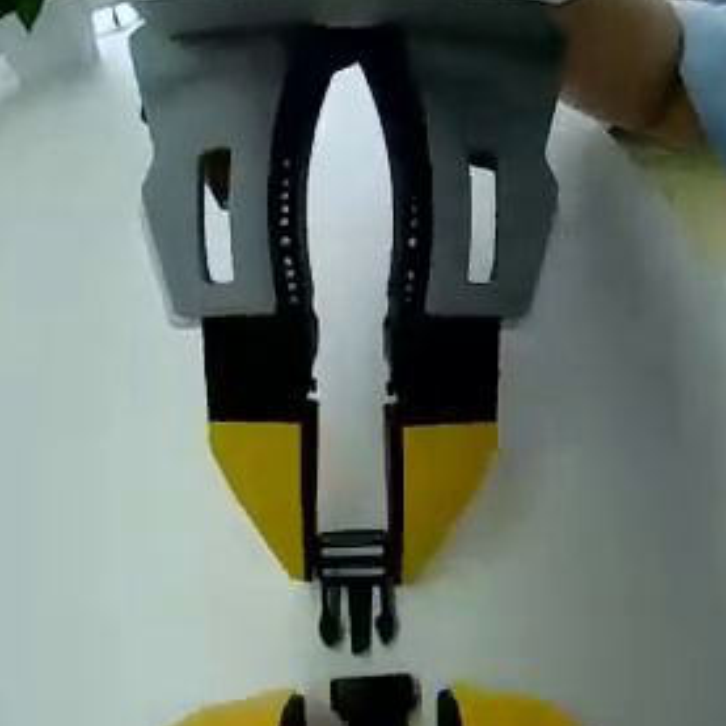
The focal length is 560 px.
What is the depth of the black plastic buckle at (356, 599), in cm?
14.1
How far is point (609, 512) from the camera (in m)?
0.146
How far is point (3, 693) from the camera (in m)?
0.128
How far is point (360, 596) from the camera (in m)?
0.135
